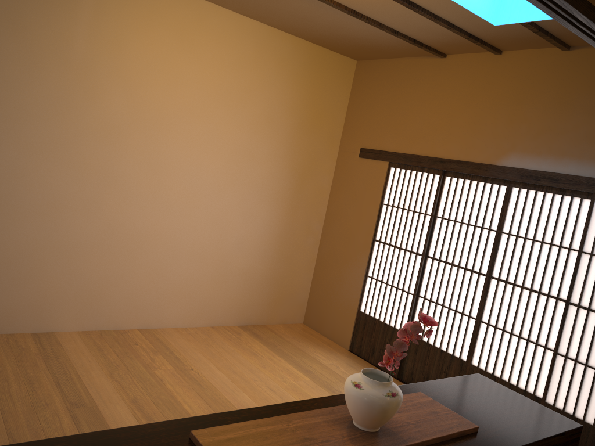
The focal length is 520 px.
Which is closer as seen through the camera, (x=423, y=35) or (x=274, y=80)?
(x=423, y=35)

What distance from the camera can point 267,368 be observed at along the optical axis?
448 centimetres

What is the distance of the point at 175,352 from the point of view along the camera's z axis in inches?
174

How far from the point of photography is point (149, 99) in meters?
4.47

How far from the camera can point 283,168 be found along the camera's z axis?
5.44m

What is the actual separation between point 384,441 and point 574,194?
296cm

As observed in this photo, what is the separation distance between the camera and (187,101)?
4.68 m

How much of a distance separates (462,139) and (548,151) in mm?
791

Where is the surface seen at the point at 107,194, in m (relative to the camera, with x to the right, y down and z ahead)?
(-1.62, -0.11, 4.40)

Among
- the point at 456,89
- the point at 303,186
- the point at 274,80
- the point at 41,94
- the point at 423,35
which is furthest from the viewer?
the point at 303,186

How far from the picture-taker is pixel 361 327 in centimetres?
528

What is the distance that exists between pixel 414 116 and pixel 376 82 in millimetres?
697

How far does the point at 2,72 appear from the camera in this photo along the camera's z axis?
379 centimetres

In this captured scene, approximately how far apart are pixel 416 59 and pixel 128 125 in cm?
281

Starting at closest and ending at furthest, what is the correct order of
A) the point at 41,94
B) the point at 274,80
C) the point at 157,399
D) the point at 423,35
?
the point at 157,399 < the point at 41,94 < the point at 423,35 < the point at 274,80

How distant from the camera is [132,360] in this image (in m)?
4.10

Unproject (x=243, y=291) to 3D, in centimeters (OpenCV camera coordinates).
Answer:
(-57, 88, 542)

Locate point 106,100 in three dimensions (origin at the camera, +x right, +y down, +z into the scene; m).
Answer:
(-1.58, -0.89, 4.26)

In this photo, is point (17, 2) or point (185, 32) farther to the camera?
point (185, 32)

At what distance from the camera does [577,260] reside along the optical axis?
3.70 m

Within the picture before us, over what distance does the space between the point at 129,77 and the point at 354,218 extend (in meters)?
2.64

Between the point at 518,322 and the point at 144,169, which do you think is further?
the point at 518,322

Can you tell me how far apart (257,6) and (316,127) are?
153 centimetres
